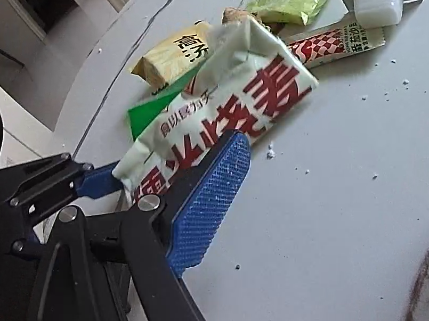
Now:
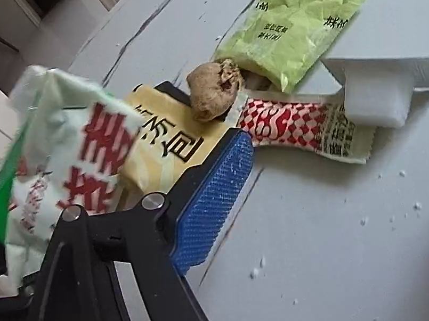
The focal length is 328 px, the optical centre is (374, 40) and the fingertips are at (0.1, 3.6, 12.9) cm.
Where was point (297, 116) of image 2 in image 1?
[317, 41]
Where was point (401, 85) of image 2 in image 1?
out of view
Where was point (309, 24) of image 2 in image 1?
out of view
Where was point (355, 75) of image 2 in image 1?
out of view
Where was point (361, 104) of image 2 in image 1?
[368, 4]
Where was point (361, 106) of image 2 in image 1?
[368, 5]
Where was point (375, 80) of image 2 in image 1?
out of view
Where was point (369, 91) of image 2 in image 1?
out of view
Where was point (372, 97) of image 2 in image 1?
out of view
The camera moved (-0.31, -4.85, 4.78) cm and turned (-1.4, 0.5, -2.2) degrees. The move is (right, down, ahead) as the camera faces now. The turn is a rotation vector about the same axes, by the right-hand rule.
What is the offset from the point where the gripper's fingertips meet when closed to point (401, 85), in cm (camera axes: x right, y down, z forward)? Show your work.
In image 1: out of view, so can't triangulate
Depth by eye ≈ 13.7 cm
Right of the camera = (x − centre x) × depth / focal length = (401 − 374) × 13.7 / 328 = 1.1 cm
Down from the camera = (y − centre y) × depth / focal length = (85 − 40) × 13.7 / 328 = 1.9 cm
From the fingertips = (right, down, depth) − fingertips = (1.1, 1.9, 13.7) − (0.1, 3.6, 12.9) = (1.0, -1.7, 0.8) cm
Would closing now pinch that exact spot? maybe
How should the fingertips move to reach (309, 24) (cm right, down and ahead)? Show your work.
In image 1: out of view, so can't triangulate
Depth by eye ≈ 19.5 cm
Right of the camera = (x − centre x) × depth / focal length = (309 − 374) × 19.5 / 328 = -3.9 cm
Down from the camera = (y − centre y) × depth / focal length = (24 − 40) × 19.5 / 328 = -1.0 cm
From the fingertips = (right, down, depth) − fingertips = (-3.9, -1.0, 19.5) − (0.1, 3.6, 12.9) = (-4.0, -4.6, 6.6) cm
Would closing now pinch that exact spot? no
